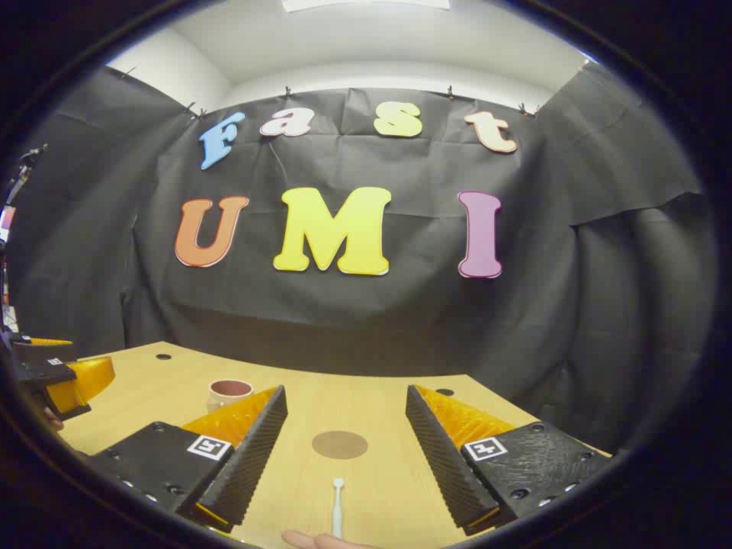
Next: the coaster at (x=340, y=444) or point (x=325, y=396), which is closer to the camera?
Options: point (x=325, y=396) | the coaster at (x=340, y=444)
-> the coaster at (x=340, y=444)
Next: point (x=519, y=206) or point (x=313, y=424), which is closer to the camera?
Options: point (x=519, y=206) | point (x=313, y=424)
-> point (x=313, y=424)
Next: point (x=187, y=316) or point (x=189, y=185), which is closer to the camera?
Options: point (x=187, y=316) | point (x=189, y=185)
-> point (x=187, y=316)
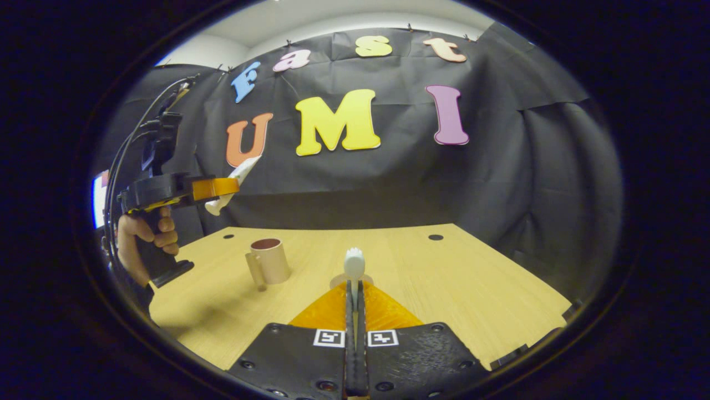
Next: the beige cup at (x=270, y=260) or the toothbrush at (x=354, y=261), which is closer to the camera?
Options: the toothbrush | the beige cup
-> the toothbrush
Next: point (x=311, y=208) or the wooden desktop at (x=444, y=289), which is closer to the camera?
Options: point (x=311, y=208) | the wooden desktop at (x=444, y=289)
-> the wooden desktop at (x=444, y=289)
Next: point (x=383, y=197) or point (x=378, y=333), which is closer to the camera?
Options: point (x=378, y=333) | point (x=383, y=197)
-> point (x=378, y=333)
